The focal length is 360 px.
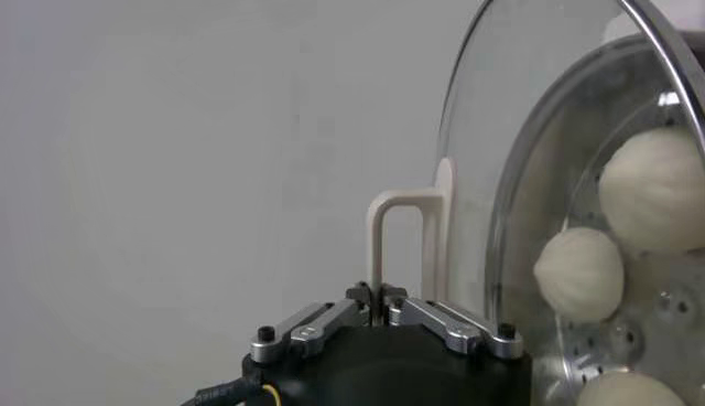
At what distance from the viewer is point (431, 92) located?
0.525 m

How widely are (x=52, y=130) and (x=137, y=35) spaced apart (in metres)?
0.182

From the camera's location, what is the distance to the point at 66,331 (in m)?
0.537

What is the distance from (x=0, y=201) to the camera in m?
0.514

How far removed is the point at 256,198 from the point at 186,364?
0.279 metres

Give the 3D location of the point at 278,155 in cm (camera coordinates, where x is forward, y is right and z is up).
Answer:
(52.9, -11.4, 7.5)

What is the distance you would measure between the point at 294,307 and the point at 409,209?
22.8 centimetres

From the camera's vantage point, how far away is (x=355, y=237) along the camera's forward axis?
541mm

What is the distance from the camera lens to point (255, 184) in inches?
20.95

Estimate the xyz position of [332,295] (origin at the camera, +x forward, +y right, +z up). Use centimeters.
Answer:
(54.8, -3.6, -13.4)

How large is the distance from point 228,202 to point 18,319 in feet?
1.167

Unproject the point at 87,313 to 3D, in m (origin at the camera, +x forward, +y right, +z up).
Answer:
(0.538, -0.403, -0.161)

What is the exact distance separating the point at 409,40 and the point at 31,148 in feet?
1.852

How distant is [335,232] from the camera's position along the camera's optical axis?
54.0 centimetres

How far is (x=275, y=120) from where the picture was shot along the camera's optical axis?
0.525 metres

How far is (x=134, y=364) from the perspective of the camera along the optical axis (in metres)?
0.547

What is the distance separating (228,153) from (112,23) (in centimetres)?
23.9

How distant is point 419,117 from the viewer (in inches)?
20.80
